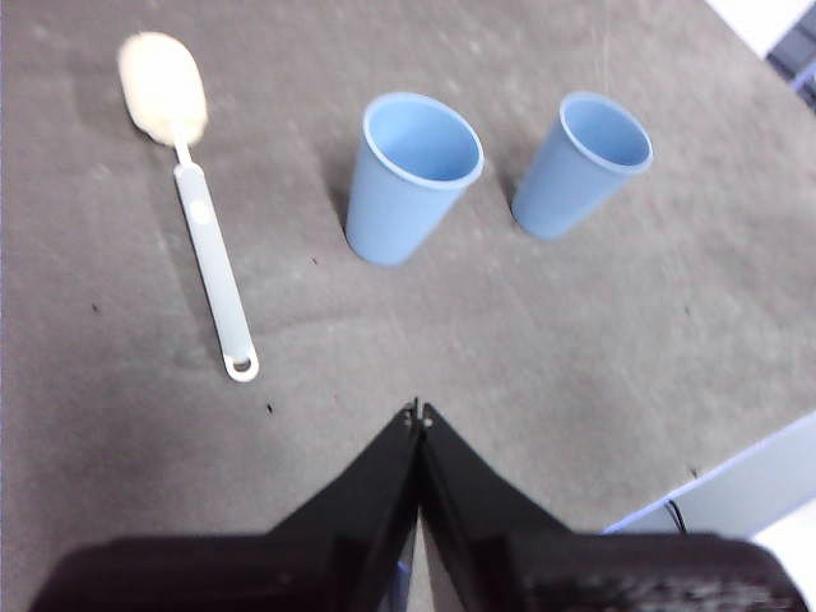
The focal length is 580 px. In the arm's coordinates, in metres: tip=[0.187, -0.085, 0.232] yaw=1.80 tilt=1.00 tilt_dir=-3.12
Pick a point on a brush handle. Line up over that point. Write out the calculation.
Brush handle: at (205, 232)
Where the gripper would land: (285, 590)
Error right in the picture ≈ -0.083 m
Error up in the picture ≈ 0.209 m
Picture right, in the arm's axes = (cos(yaw), sin(yaw)) = (cos(1.80), sin(1.80)) = (-0.227, 0.974)
Picture up, in the arm's axes = (-sin(yaw), cos(yaw)) = (-0.974, -0.227)
Move = error right × picture right + error up × picture up = -0.083 × (-0.227, 0.974) + 0.209 × (-0.974, -0.227) = (-0.185, -0.128) m
New position = tip + move = (0.187, -0.085) + (-0.185, -0.128) = (0.002, -0.213) m
Distance to move = √((-0.185)² + (-0.128)²) = 0.225 m
Lined up to begin with (within 0.02 m)? 0.225 ≥ 0.02, so no
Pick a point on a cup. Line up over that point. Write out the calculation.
Cup: at (421, 156)
Where the gripper would land: (285, 590)
Error right in the picture ≈ 0.054 m
Error up in the picture ≈ 0.286 m
Picture right, in the arm's axes = (cos(yaw), sin(yaw)) = (cos(1.80), sin(1.80)) = (-0.227, 0.974)
Picture up, in the arm's axes = (-sin(yaw), cos(yaw)) = (-0.974, -0.227)
Move = error right × picture right + error up × picture up = 0.054 × (-0.227, 0.974) + 0.286 × (-0.974, -0.227) = (-0.291, -0.012) m
New position = tip + move = (0.187, -0.085) + (-0.291, -0.012) = (-0.104, -0.097) m
Distance to move = √((-0.291)² + (-0.012)²) = 0.291 m
Lined up to begin with (within 0.02 m)? 0.291 ≥ 0.02, so no
